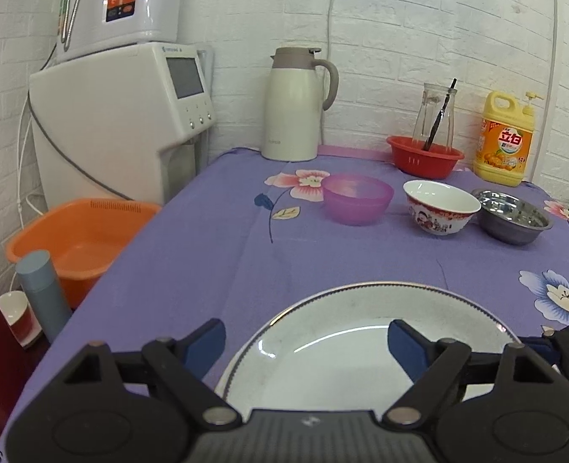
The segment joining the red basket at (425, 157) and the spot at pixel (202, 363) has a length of 609 mm.
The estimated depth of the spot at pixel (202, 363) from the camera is 110 mm.
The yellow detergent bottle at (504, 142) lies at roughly 609 mm from the camera.
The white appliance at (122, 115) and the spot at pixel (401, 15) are 680 mm apart.
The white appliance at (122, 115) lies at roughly 555 mm from the camera.
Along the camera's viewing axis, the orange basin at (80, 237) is 646 mm out.
